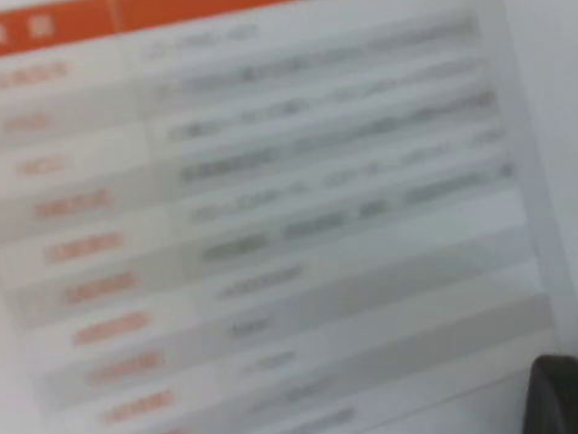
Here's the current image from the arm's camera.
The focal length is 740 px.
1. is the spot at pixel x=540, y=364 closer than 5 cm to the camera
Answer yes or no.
no
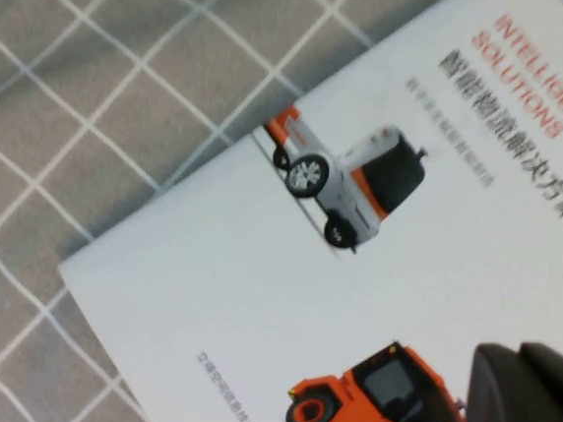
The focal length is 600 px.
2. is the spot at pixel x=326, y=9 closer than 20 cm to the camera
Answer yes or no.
no
